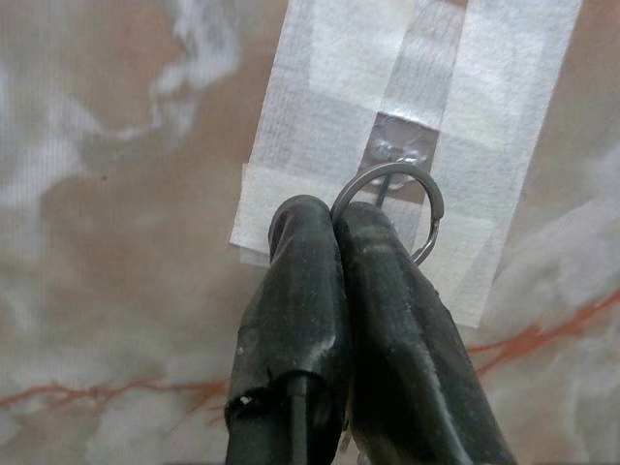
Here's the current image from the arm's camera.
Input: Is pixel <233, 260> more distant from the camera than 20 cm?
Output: no
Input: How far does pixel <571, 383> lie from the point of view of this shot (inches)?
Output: I'd say 6.6 in.
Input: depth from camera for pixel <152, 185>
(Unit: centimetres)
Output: Roughly 12.3 cm.
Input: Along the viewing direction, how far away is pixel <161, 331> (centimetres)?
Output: 14.3 cm, roughly.
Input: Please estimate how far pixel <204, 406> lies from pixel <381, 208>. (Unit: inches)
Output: Somewhere around 4.2 in.
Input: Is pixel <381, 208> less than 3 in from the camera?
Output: no
